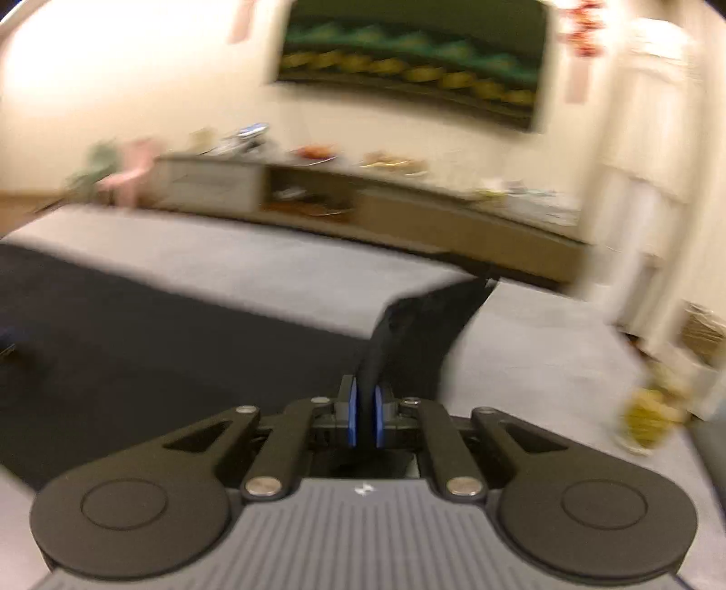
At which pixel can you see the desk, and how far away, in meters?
[272,267], 0.429 meters

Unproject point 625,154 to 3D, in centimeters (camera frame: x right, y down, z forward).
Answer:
(115.6, -71.3, 107.0)

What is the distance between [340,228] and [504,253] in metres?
0.75

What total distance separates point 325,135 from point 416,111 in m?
0.49

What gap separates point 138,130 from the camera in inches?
63.82

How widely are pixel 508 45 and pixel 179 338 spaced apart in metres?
1.75

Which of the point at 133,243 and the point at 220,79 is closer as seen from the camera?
the point at 133,243

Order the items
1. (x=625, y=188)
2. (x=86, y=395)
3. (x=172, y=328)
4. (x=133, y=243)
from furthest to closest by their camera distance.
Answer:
(x=625, y=188)
(x=133, y=243)
(x=172, y=328)
(x=86, y=395)

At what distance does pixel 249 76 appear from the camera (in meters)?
1.45

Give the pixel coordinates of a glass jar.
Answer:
(649, 413)

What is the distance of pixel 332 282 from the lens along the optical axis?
16.56 inches

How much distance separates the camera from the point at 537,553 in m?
0.04

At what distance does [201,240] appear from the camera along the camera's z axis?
474mm

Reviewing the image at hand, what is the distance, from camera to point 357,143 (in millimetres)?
1594

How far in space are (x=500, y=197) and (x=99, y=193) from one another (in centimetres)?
249.4

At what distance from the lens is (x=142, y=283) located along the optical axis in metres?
0.34

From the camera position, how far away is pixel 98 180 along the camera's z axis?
1.60 meters

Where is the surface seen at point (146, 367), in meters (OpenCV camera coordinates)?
(-0.185, 0.046, 0.234)

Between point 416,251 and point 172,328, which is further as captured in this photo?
point 416,251
